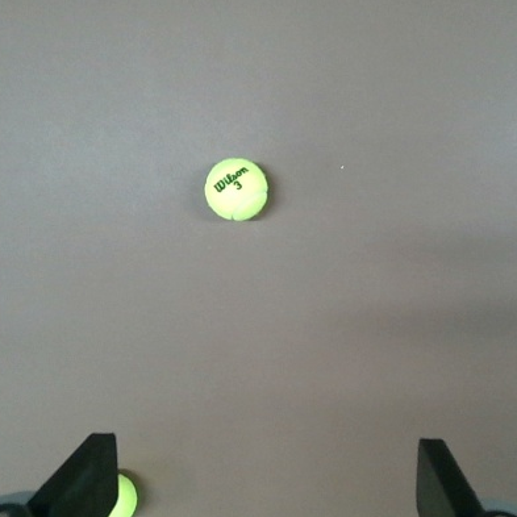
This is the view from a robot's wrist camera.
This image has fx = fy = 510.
<question>What's the depth of the ball located at column 236, row 183 in this frame?</question>
<answer>approx. 21.3 inches</answer>
<question>How wide is the ball located at column 236, row 183, for grasping purposes?</question>
<answer>approx. 2.6 inches</answer>
